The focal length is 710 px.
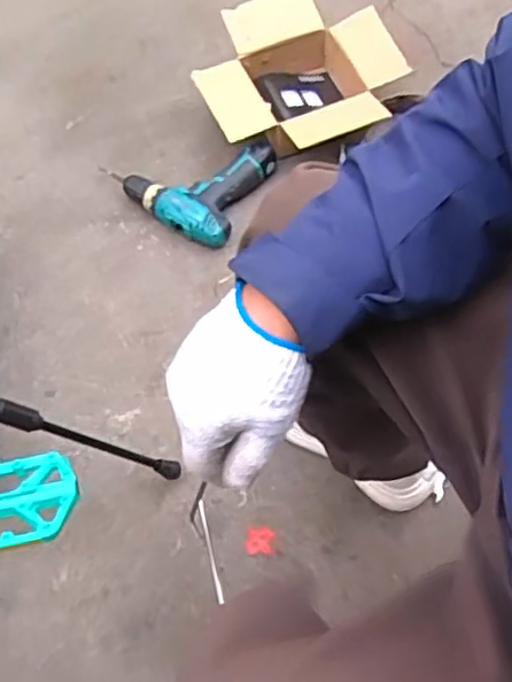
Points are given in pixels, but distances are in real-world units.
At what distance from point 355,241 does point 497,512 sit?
22.7cm

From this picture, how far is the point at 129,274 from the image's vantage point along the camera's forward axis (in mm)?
1087

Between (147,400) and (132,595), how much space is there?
264 mm

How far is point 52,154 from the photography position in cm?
120.0

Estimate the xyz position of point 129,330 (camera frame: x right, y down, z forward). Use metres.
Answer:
(-0.183, -0.013, 1.054)

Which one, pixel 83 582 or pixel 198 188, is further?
pixel 198 188

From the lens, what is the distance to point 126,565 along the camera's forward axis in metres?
0.895

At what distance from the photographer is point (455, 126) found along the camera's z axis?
1.416 ft

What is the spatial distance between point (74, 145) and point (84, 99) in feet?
0.288

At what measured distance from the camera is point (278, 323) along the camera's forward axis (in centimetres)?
43.1

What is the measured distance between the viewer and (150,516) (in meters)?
0.920

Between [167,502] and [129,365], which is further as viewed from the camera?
[129,365]

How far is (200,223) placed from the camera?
3.487 ft

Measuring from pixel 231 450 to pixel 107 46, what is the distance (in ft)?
3.236

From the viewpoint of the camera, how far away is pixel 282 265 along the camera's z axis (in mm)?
430

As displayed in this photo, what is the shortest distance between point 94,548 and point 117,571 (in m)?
0.042

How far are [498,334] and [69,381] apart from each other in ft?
2.278

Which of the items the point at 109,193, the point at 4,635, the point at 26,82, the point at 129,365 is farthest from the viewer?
the point at 26,82

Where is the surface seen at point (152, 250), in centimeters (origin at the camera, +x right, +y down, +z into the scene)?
(-15.6, -13.5, 110.4)

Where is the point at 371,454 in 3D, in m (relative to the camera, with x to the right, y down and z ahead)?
(0.126, 0.124, 0.755)

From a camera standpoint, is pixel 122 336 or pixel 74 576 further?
pixel 122 336

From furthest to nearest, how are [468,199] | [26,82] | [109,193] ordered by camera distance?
[26,82] → [109,193] → [468,199]

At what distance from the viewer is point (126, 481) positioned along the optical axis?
938 millimetres
